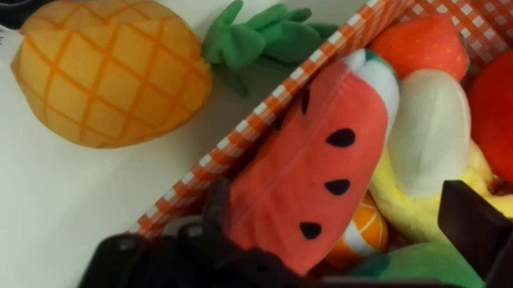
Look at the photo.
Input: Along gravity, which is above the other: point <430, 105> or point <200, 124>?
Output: Point <430, 105>
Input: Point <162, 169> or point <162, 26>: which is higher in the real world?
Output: Point <162, 26>
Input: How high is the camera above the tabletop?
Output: 26 centimetres
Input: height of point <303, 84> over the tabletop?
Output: 10 centimetres
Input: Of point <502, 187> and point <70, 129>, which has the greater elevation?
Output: Point <70, 129>
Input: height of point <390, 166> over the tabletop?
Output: 7 centimetres
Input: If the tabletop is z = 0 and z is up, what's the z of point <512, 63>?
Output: 5 centimetres
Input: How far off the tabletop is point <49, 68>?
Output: 8 centimetres
